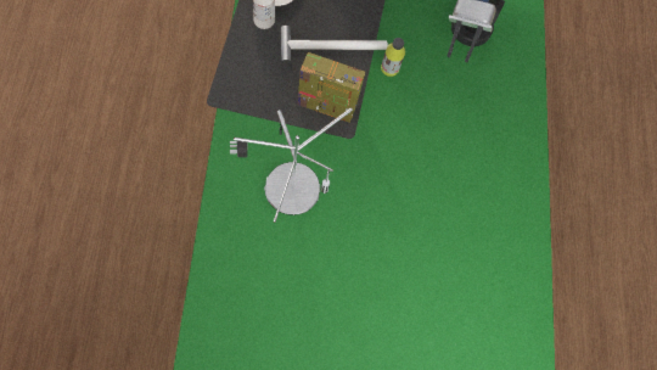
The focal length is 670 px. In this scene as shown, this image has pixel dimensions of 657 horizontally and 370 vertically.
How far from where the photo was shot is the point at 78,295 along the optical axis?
2.32m

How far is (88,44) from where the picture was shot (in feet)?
8.66

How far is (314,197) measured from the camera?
1738 mm

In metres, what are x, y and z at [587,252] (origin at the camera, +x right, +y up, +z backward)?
(0.975, -0.254, -2.519)

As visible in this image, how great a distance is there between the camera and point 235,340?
1.62 metres

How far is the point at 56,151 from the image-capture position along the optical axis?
2.48 meters

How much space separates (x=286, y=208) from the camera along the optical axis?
1722 mm

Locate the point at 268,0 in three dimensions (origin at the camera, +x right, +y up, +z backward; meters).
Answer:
(-0.162, 0.495, -1.780)

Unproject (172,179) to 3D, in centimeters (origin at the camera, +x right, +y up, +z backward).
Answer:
(-58.1, 2.1, -248.5)

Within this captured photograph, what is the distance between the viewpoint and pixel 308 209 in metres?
1.73

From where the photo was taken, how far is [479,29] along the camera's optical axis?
1.51 m

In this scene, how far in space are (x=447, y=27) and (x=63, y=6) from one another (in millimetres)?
1616

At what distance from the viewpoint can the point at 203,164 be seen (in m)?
2.51
